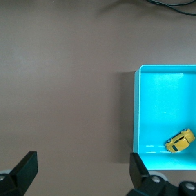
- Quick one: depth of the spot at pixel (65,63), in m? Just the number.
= 0.559
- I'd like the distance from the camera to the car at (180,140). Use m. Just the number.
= 0.550
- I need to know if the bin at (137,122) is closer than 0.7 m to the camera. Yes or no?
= Yes.
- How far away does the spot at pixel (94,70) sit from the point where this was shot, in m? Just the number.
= 0.562
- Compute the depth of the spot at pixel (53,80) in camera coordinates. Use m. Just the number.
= 0.563
